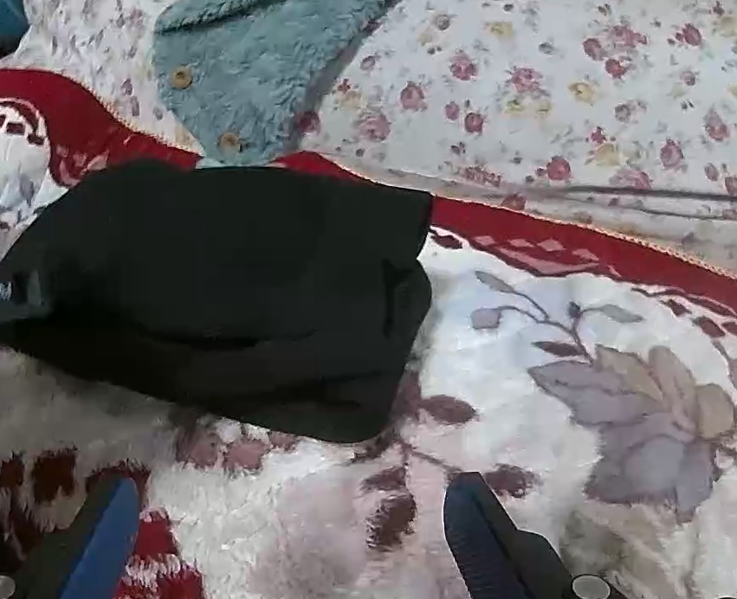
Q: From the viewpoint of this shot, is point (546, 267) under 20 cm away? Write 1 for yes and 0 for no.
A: 0
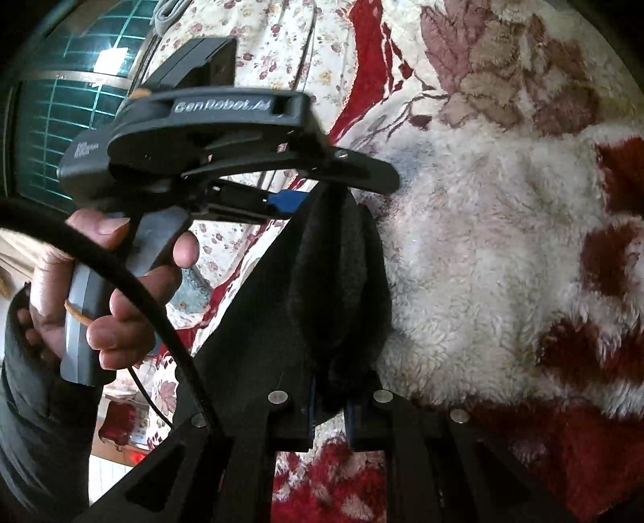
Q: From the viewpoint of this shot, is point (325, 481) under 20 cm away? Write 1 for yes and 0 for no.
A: 1
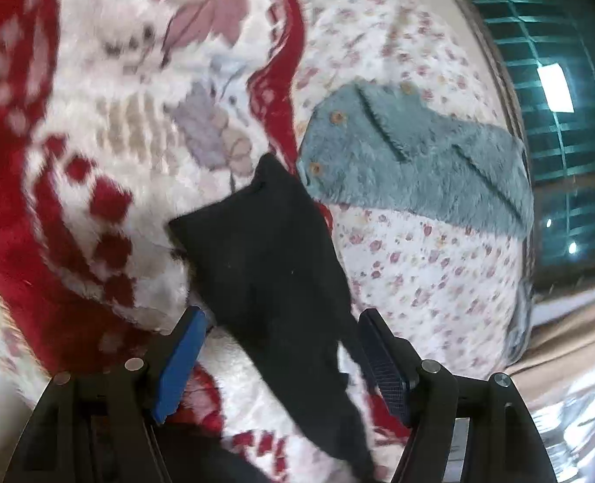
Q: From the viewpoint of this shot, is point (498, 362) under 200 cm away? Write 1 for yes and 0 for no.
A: 1
